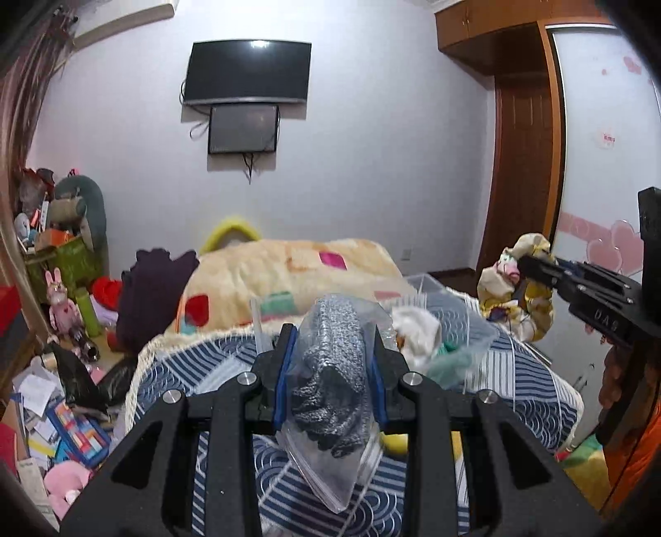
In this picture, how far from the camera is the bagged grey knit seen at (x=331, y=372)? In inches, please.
Maybe 3.7 in.
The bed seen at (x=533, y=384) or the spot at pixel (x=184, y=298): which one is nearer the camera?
It's the bed seen at (x=533, y=384).
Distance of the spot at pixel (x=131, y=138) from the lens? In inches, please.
Roughly 39.6 in.
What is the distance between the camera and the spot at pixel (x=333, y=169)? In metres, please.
It's roughly 1.517 m from the lens.
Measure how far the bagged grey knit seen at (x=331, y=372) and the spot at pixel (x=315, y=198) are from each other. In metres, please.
I get 1.538 m.
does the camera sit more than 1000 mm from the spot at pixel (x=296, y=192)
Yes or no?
yes
